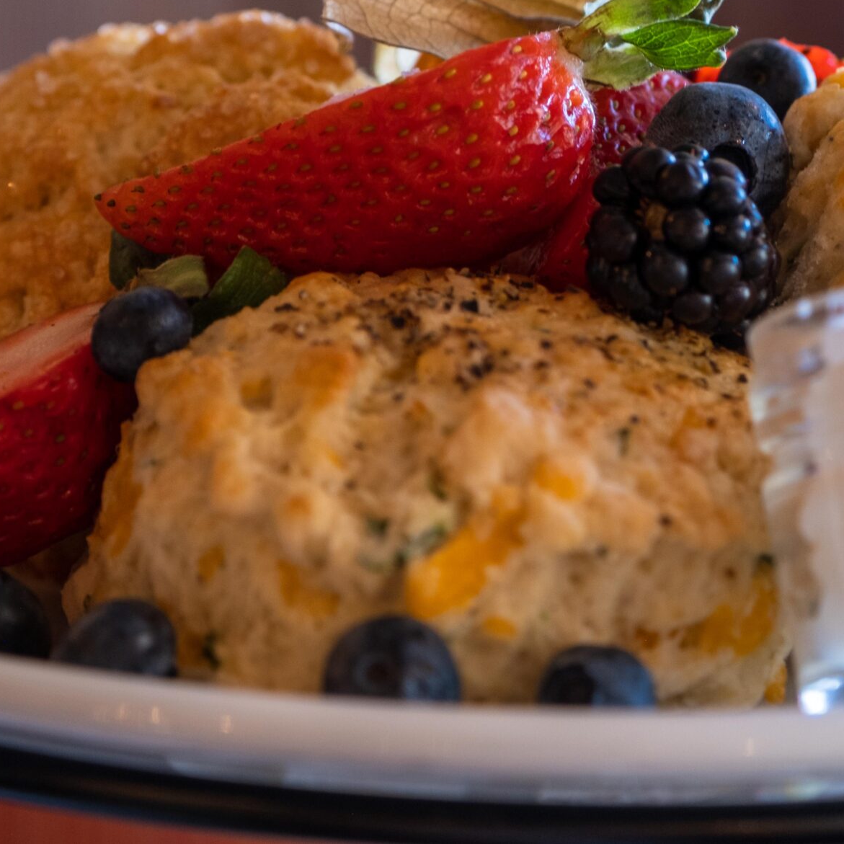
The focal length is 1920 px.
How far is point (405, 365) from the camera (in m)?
0.177
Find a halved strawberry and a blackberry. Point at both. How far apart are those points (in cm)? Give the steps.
Halved strawberry: pixel (422, 153), depth ~ 19.7 cm
Blackberry: pixel (680, 241), depth ~ 18.7 cm
Gap in the image plane ~ 2.7 cm
Depth gap = 19.7 - 18.7 = 1.0 cm
Distance = sqrt(gap in the image plane**2 + depth gap**2) = sqrt(2.7**2 + 1.0**2) = 2.9 cm
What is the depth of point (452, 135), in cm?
19.7
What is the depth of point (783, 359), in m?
0.161
